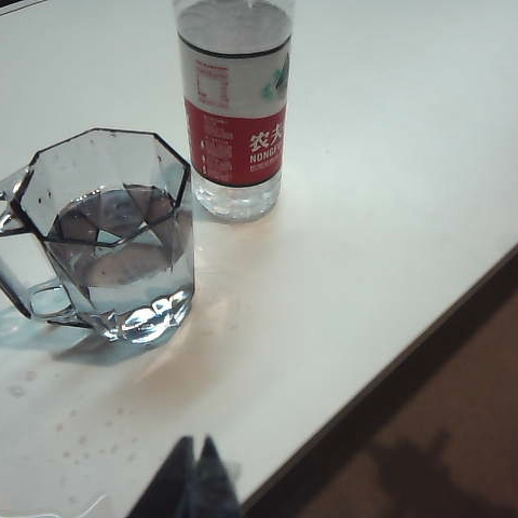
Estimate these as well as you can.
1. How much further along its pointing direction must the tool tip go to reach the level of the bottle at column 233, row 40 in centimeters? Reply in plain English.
Moving straight along its axis, the tool tip reaches the level of the bottle after 22.1 cm.
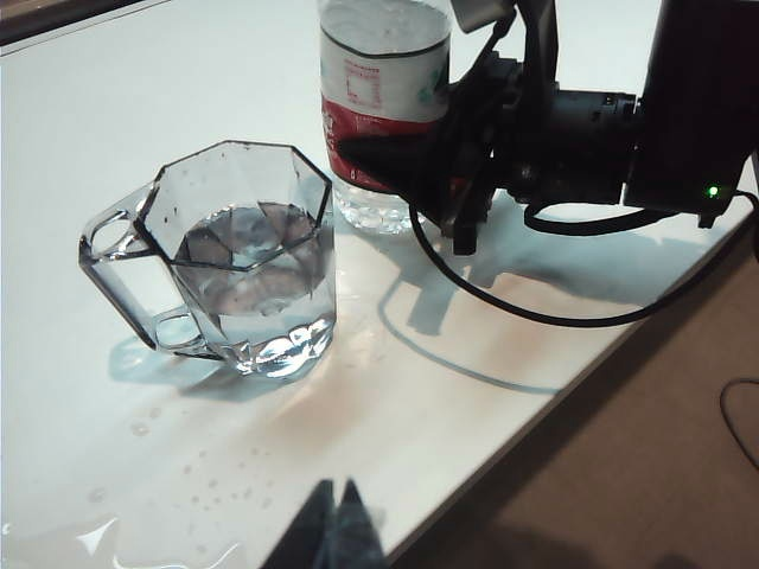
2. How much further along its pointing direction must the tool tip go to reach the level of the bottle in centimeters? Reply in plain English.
Moving straight along its axis, the tool tip reaches the level of the bottle after 22.1 cm.
